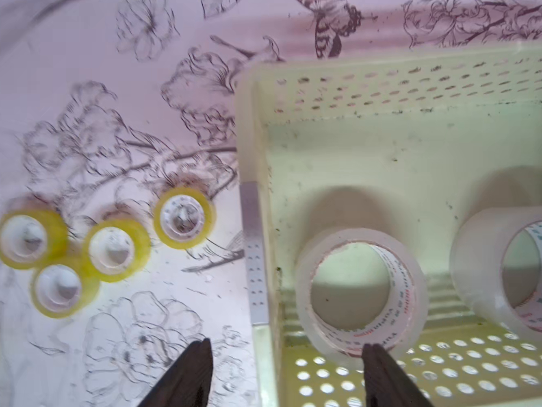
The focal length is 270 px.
What left-right shift would put the TCP in line with the small yellow roll located at 30,233? [cm] Answer in a sentence.
The TCP must translate sideways to align with the small yellow roll located at 30,233, by 22 cm to the left.
How deep is the small yellow roll located at 30,233 relative to the fingertips, in the gripper's pointing direction? [cm] Answer in a sentence.
The along-axis distance from the fingertips to the small yellow roll located at 30,233 works out to 14 cm.
